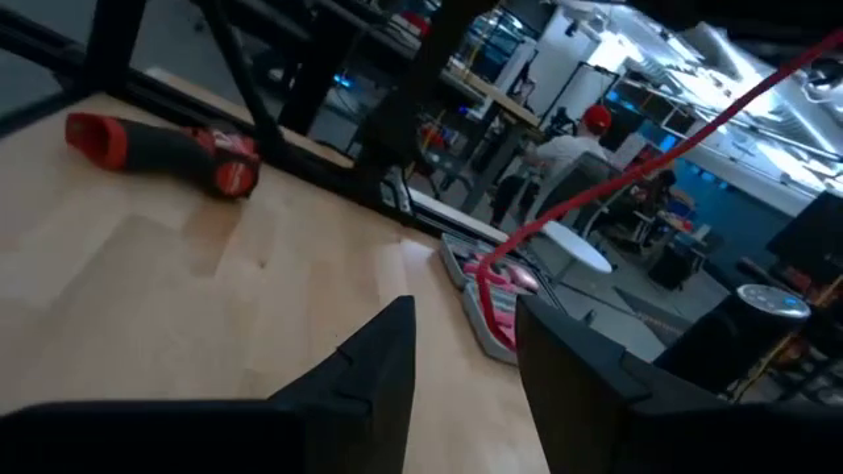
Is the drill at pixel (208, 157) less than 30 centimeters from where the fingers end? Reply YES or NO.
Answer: NO
